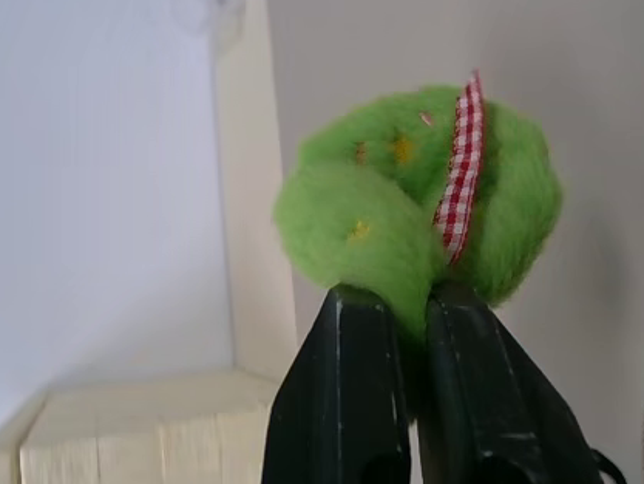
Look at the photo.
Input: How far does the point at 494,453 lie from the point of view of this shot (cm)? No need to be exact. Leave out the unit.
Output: 6
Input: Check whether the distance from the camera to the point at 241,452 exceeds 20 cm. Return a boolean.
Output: true
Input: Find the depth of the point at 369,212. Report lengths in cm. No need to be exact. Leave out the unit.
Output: 9
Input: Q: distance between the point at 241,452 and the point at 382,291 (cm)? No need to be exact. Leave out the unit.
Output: 32
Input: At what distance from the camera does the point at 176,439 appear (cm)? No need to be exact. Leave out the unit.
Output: 36
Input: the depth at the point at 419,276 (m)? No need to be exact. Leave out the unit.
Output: 0.08
